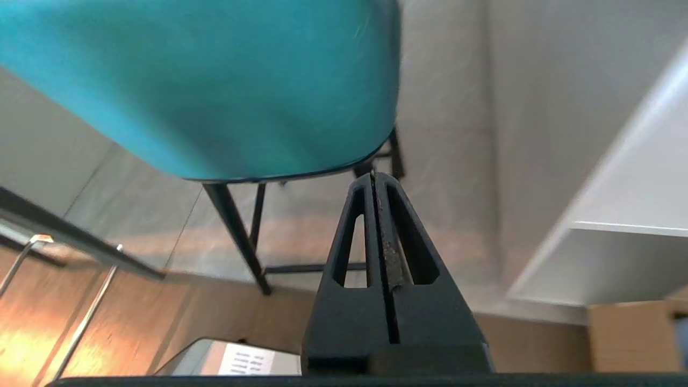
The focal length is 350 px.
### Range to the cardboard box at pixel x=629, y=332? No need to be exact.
Around 620 millimetres.

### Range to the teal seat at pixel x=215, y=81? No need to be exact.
Around 293 millimetres.

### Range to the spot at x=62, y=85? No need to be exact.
Around 307 millimetres.

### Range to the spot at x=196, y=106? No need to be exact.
Around 327 millimetres.

